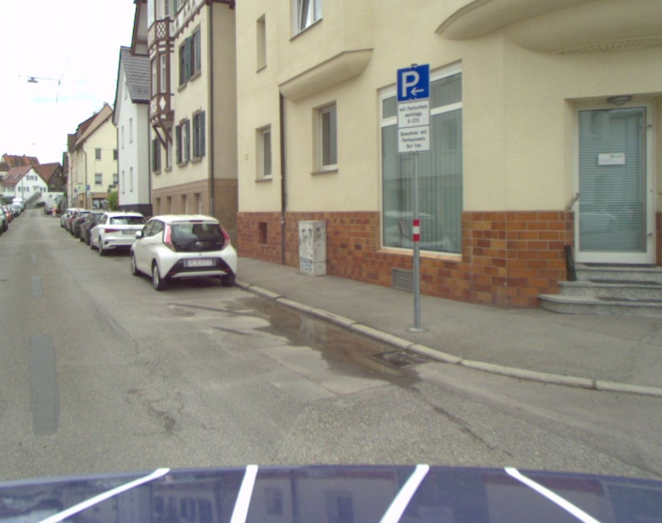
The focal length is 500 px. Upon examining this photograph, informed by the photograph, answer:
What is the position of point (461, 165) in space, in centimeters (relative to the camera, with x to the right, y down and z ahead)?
(178, -139, 747)

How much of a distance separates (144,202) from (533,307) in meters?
24.9

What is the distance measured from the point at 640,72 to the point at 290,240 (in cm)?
750

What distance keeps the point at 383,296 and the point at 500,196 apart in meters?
2.93

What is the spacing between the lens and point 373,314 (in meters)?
7.93

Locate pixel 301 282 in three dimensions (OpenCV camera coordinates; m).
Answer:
(-0.72, 0.41, 10.78)

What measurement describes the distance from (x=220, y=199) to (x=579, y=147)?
12.7 metres

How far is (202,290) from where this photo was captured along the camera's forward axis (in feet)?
33.7

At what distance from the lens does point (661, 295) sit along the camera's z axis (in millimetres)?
7020

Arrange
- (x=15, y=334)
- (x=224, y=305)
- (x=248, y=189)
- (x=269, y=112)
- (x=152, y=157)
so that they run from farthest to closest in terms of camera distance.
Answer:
(x=152, y=157) → (x=248, y=189) → (x=269, y=112) → (x=224, y=305) → (x=15, y=334)

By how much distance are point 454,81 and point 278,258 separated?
21.7 ft

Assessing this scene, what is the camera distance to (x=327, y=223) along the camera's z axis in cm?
1061

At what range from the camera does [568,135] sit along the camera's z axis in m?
6.92

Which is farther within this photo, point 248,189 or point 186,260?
point 248,189

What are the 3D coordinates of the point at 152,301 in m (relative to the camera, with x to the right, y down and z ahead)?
(-3.39, 0.75, 9.13)

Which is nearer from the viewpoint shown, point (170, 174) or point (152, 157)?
point (170, 174)

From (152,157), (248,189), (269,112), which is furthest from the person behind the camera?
(152,157)

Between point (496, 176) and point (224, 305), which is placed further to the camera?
point (224, 305)

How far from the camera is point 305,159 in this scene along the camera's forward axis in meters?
11.4

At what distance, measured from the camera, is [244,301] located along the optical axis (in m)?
9.48

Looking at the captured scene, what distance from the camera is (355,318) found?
7.73 m

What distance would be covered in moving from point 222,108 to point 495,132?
1260cm

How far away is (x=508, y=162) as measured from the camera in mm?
6937
